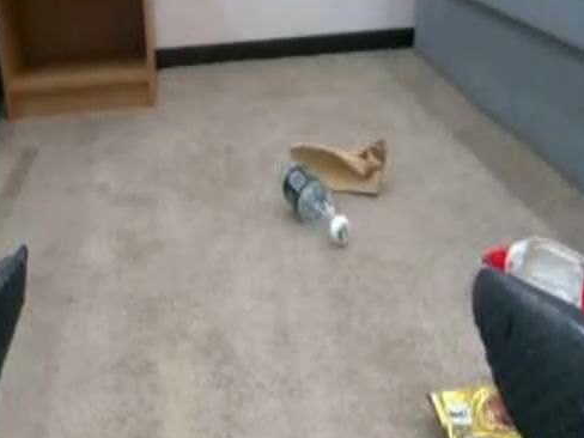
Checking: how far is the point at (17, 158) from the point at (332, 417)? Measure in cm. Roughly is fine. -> 94 centimeters
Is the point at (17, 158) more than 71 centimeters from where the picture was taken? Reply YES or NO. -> YES
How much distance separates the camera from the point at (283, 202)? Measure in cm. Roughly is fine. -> 111 centimeters
